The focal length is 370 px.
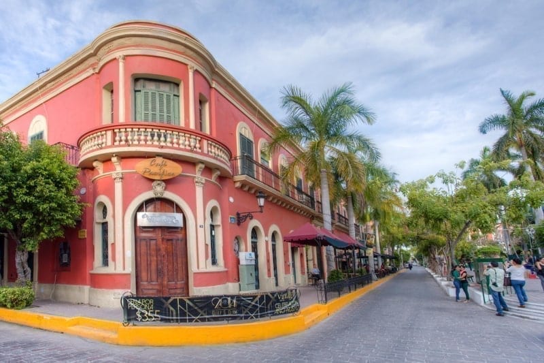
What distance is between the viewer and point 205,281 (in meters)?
11.9

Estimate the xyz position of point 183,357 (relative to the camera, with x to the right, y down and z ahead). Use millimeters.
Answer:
(-1535, 3034, 6465)

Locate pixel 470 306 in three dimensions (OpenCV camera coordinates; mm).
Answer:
(6689, 4185, 12570)

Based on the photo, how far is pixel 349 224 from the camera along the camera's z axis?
23047 millimetres

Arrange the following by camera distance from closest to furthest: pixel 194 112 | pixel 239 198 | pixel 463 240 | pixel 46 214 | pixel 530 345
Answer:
1. pixel 530 345
2. pixel 46 214
3. pixel 194 112
4. pixel 239 198
5. pixel 463 240

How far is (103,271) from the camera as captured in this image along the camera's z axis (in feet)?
36.5

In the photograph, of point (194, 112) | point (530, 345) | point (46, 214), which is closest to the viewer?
point (530, 345)

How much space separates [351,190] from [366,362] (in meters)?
15.3

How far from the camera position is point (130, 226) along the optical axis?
11.2 metres

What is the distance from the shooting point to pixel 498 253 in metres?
27.7

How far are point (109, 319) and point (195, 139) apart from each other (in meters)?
5.85

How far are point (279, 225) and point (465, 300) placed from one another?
8893mm

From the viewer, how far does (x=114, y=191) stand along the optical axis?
11.4 meters

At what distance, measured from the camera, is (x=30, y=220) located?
10.5 m

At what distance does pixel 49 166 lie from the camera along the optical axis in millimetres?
10719

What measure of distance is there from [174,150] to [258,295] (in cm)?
554

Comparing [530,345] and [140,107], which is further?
[140,107]

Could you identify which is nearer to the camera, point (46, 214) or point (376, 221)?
point (46, 214)

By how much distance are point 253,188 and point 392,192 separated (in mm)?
15942

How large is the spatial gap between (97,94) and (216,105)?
4.29m

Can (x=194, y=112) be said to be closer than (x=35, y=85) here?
Yes

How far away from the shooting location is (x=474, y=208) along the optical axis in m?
14.4

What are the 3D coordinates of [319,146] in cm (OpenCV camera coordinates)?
(208, -150, 1619)
